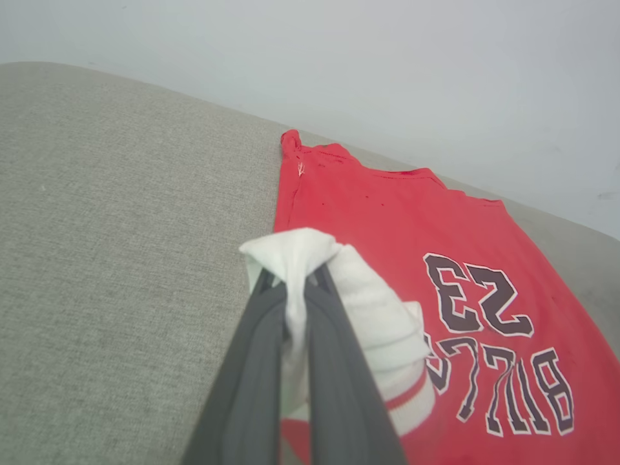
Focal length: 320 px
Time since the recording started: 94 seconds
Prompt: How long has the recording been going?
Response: It has been going for 94 seconds.

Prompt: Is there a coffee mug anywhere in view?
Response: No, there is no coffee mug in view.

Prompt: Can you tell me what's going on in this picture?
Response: A dark two-fingered gripper is at a bunched white cloth beside a red jersey with black lettering, on a grey surface.

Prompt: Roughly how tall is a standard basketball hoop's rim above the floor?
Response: About 10 feet (3.05 metres)

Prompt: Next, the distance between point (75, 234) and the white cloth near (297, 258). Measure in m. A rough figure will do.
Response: 0.20

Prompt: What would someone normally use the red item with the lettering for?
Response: Wearing, often for sports

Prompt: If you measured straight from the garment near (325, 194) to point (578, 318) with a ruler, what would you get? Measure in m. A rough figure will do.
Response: 0.28

